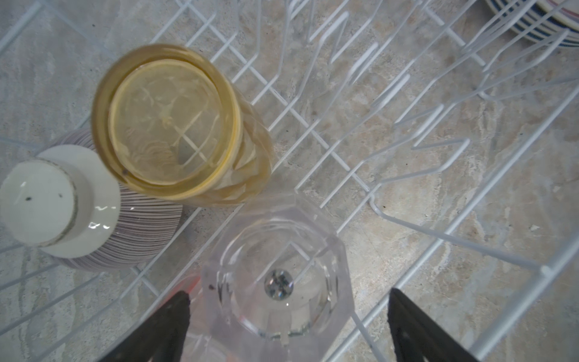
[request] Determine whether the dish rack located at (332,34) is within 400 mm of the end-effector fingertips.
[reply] Yep
